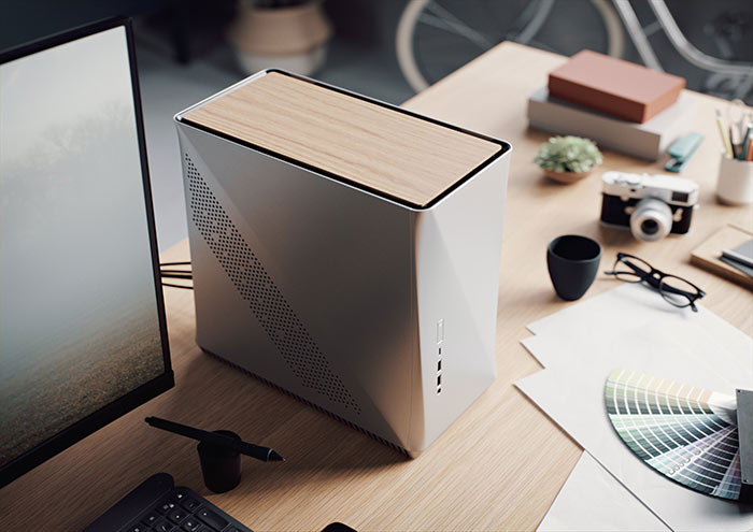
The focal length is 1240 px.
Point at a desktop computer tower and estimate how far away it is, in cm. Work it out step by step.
Pixel: (346, 250)
Edge pixels: (227, 89), (463, 408)
Apparent size = sqrt((463 - 227)^2 + (408 - 89)^2) = 397 px
Real size: about 41.9 cm
Depth = focal length * real size / apparent size = 1240 * 41.9 / 397 = 130.9 cm
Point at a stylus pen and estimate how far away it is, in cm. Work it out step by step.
Pixel: (216, 440)
Edge pixels: (144, 419), (284, 459)
Apparent size = sqrt((284 - 144)^2 + (459 - 419)^2) = 146 px
Real size: about 15.1 cm
Depth = focal length * real size / apparent size = 1240 * 15.1 / 146 = 128.2 cm
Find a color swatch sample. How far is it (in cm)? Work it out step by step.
Pixel: (678, 430)
Edge pixels: (608, 378), (739, 476)
Apparent size = sqrt((739 - 608)^2 + (476 - 378)^2) = 164 px
Real size: about 18.0 cm
Depth = focal length * real size / apparent size = 1240 * 18.0 / 164 = 136.1 cm
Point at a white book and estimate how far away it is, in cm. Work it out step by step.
Pixel: (612, 126)
Edge pixels: (528, 115), (687, 132)
Apparent size = sqrt((687 - 528)^2 + (132 - 115)^2) = 160 px
Real size: about 23.7 cm
Depth = focal length * real size / apparent size = 1240 * 23.7 / 160 = 183.7 cm
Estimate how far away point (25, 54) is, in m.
1.086
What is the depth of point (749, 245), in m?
1.616
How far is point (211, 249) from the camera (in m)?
1.378
